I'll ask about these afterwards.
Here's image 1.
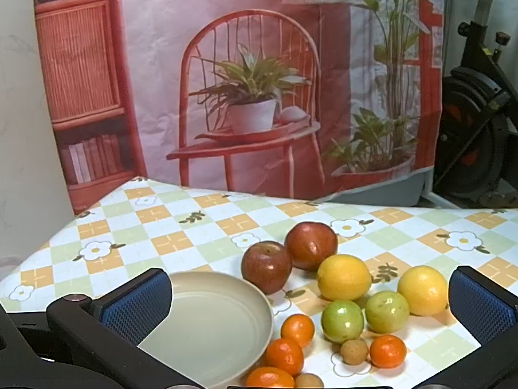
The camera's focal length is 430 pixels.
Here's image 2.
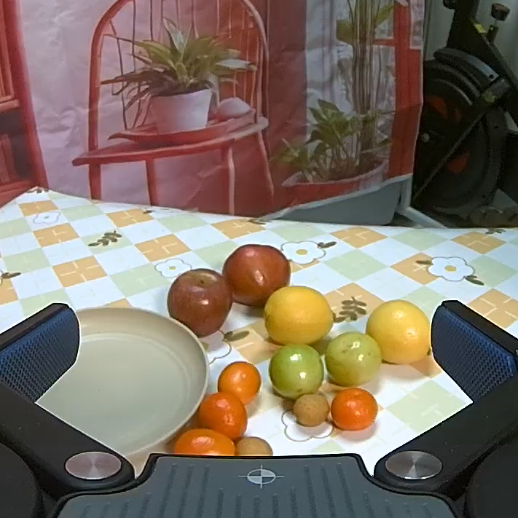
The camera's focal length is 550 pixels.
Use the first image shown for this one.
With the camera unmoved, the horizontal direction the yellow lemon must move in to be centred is left.
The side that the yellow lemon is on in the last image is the right.
